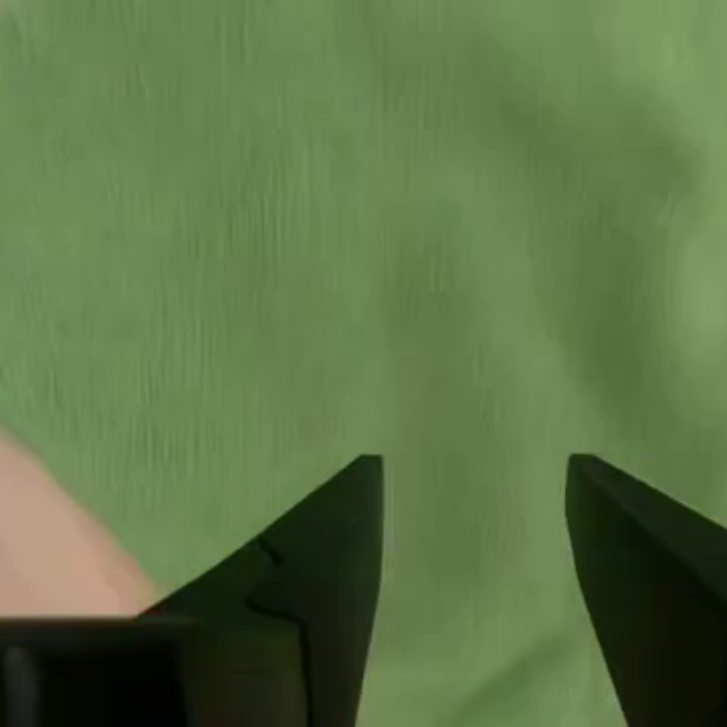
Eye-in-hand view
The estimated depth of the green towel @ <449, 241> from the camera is five inches.
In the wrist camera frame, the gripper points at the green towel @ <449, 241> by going up.
